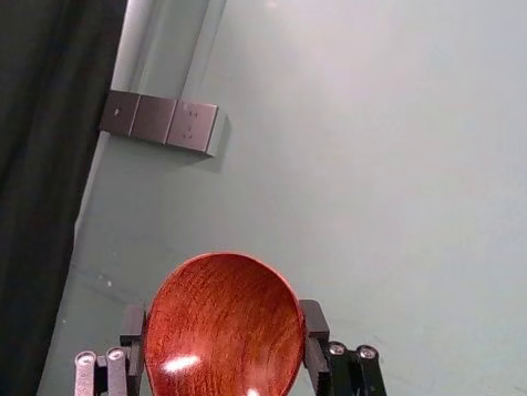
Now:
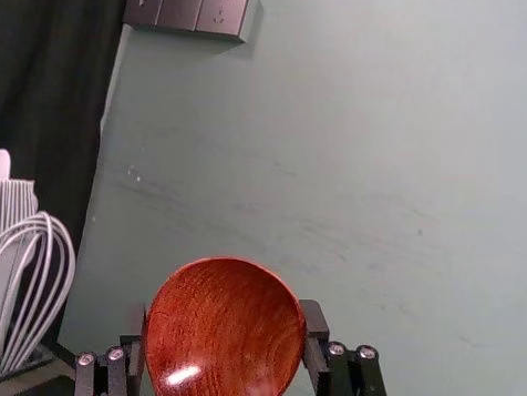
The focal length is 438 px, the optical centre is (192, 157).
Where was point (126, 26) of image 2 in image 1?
[103, 132]
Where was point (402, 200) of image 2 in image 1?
[363, 325]
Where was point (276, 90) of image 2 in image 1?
[242, 205]
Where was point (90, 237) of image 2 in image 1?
[60, 339]
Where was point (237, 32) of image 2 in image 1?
[205, 148]
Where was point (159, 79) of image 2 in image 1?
[133, 185]
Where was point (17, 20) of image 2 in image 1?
out of view
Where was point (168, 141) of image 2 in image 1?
[139, 248]
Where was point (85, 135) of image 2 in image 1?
[59, 238]
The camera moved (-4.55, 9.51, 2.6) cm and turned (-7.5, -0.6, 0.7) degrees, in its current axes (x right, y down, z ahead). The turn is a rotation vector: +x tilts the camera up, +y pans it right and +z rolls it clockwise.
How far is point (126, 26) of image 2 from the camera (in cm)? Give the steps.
In image 1: (103, 132)
Lens distortion: small
With the camera's turn undone = (103, 132) rotated by (7.5, 0.6, -0.7) degrees = (106, 75)
Disparity in y = 75 - 26 = 49 px
Pixels from centre = 75 - 157 = -82 px
Depth = (focal length * move down - pixels from centre * move ahead) / disparity = (438 * 9.51 - (-82) * 2.6) / 49 = (4165.38 - (-213.2)) / 49 = 4378.58 / 49 = 89.4 cm
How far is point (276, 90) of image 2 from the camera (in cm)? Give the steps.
In image 1: (242, 205)
Lens distortion: small
With the camera's turn undone = (242, 205) rotated by (7.5, 0.6, -0.7) degrees = (247, 147)
Disparity in y = 147 - 90 = 57 px
Pixels from centre = 147 - 157 = -10 px
Depth = (focal length * move down - pixels from centre * move ahead) / disparity = (438 * 9.51 - (-10) * 2.6) / 57 = (4165.38 - (-26)) / 57 = 4191.38 / 57 = 73.5 cm
